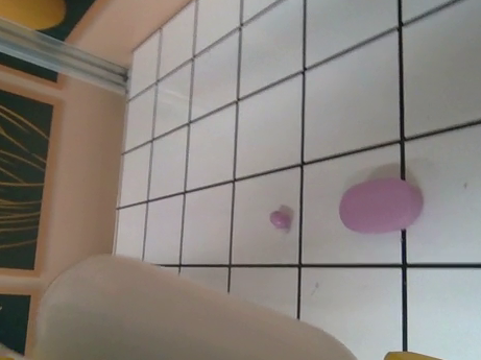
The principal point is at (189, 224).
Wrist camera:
Operator: Provide the 3D position vector of the tile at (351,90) in the camera's frame, axes x right, y down, z forward, in centimeters.
Robot: (14.7, -12.2, 37.4)
